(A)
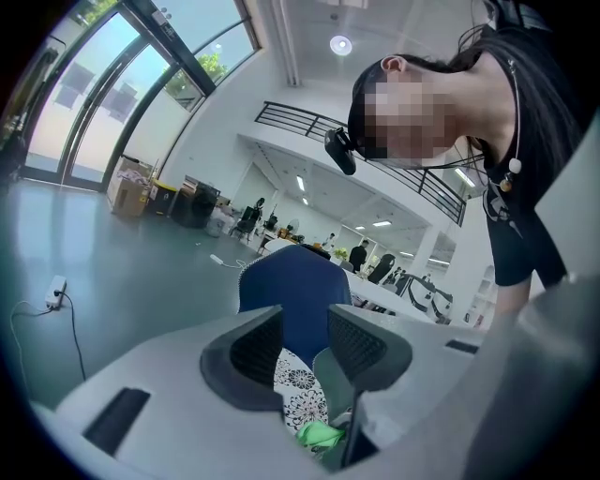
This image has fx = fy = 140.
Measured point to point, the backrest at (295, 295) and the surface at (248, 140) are 4.2 metres apart.
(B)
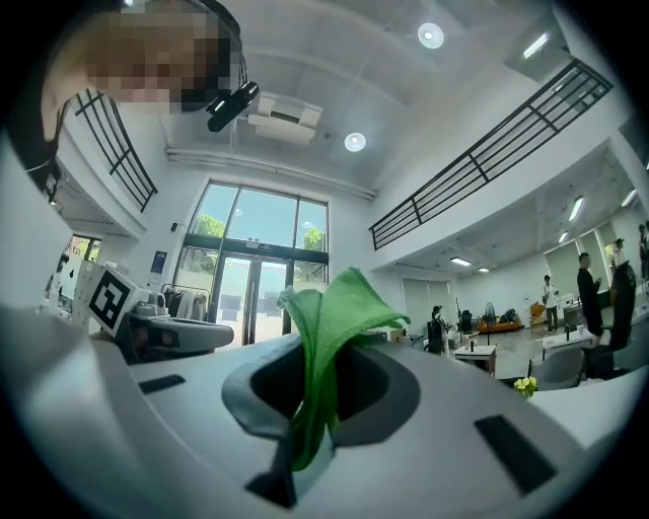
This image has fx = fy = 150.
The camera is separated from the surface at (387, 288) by 4.0 metres.
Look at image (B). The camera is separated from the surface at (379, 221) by 4.0 metres.
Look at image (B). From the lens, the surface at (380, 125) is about 3.3 metres away.
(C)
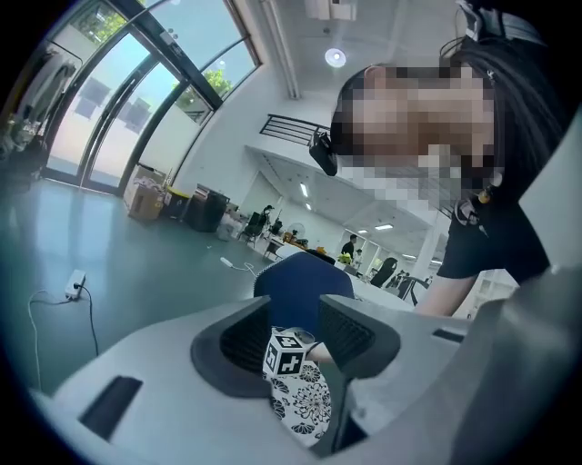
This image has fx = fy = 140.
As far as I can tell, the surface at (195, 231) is 2.3 metres from the camera.
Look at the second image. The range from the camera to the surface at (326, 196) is 4.2 metres.
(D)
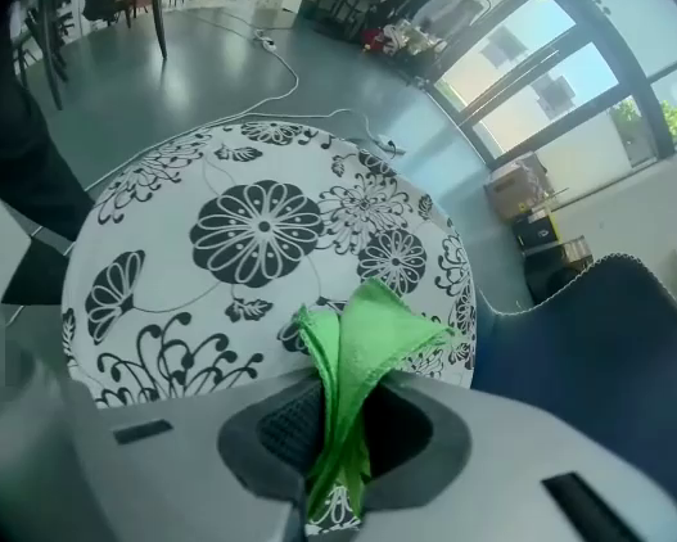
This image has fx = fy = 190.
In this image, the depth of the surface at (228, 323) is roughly 0.1 metres.
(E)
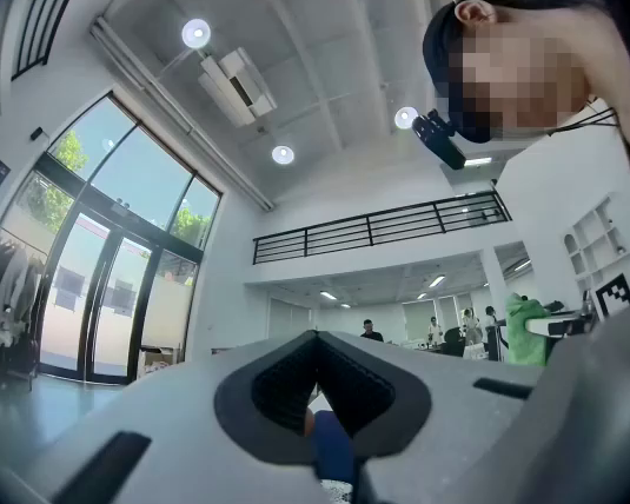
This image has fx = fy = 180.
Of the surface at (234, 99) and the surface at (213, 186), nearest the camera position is the surface at (234, 99).
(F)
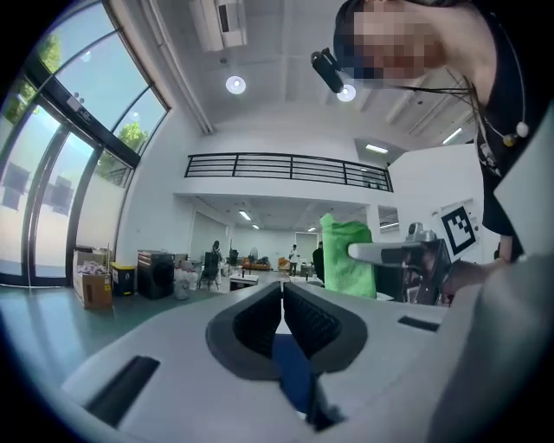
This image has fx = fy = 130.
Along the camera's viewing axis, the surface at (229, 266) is 5.9 metres out.
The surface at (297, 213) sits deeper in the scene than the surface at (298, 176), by 1.4 metres.
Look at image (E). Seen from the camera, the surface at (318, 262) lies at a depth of 3.7 metres.
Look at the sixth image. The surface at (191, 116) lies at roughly 2.9 metres from the camera.
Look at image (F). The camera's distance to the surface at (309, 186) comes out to 3.0 metres.
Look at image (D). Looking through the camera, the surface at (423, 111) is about 1.6 metres away.
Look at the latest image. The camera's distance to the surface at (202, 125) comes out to 3.3 metres.
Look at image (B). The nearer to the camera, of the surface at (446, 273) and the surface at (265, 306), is the surface at (265, 306).
